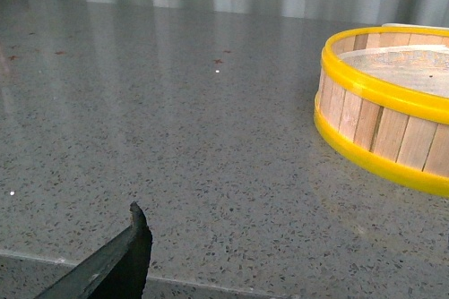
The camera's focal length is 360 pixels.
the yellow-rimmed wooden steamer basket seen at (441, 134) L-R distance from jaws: 4.0 in right
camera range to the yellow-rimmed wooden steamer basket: 8.7 in
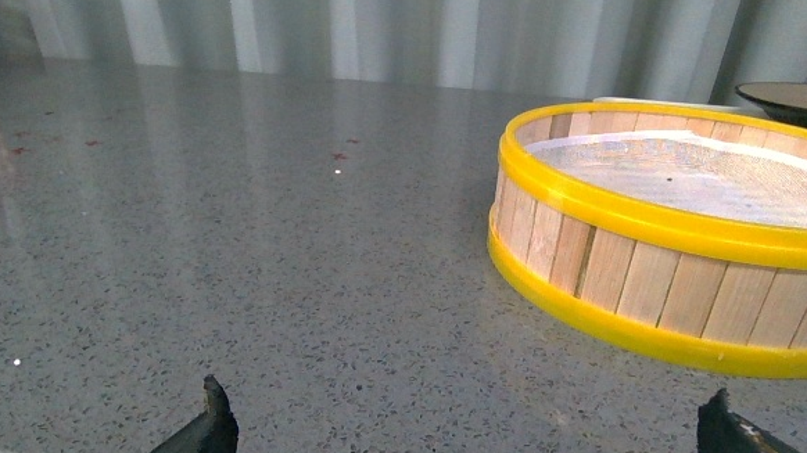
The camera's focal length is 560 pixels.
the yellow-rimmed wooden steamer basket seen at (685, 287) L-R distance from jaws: 4.0 in right
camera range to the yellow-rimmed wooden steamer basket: 8.8 in
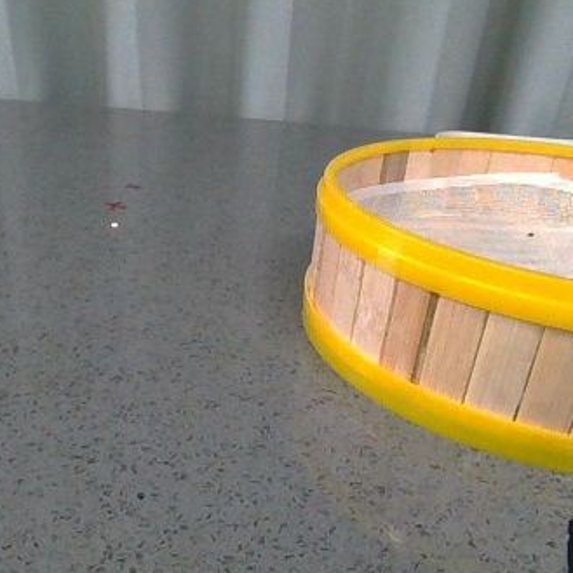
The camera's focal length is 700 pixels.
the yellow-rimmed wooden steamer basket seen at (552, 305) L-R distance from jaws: 3.8 in right
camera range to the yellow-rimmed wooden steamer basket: 8.4 in
